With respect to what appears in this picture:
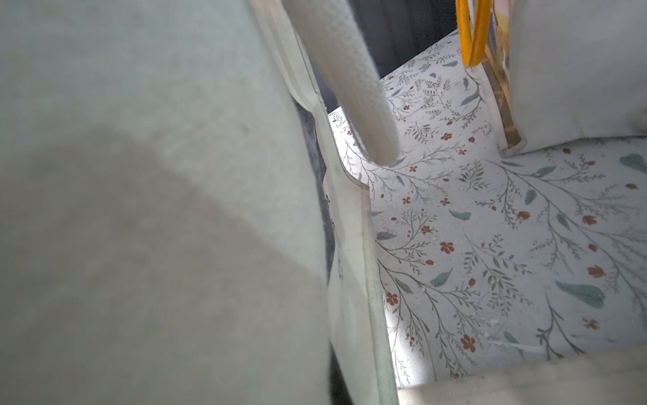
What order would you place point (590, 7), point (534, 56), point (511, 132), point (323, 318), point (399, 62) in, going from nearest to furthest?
point (323, 318) < point (590, 7) < point (534, 56) < point (511, 132) < point (399, 62)

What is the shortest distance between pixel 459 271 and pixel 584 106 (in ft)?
0.737

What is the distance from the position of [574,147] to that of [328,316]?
0.424m

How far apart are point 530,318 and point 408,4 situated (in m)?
0.660

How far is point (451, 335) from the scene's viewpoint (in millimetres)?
283

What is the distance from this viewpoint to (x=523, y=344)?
0.836ft

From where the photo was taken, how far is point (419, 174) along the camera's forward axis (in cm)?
42.3

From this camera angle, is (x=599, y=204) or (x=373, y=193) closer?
(x=599, y=204)

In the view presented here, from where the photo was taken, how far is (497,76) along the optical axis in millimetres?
430

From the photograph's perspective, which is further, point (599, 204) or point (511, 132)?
point (511, 132)

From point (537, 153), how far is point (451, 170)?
105mm

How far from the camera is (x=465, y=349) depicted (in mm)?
271

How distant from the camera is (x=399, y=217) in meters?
0.393

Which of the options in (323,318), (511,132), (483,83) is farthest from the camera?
(483,83)

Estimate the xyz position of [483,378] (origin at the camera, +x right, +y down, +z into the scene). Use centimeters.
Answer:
(15.2, 15.6, 24.7)

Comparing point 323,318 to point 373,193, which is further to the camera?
point 373,193

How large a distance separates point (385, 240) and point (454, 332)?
0.138m

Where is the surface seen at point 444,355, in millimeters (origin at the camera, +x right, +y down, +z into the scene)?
(129, 153, 276)

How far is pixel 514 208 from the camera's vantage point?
0.326 metres

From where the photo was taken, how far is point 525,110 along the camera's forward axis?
1.022ft

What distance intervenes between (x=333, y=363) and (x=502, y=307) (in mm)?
280

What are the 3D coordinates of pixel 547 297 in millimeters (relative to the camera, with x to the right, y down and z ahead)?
(227, 89, 266)

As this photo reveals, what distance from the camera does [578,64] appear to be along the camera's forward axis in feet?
0.874
